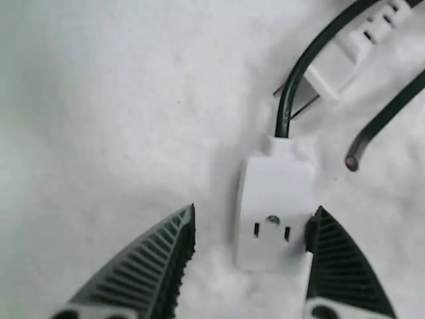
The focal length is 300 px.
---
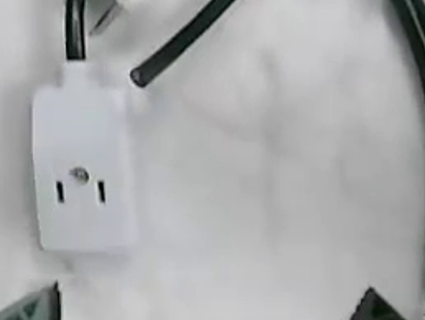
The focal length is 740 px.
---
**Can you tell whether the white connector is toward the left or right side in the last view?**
left

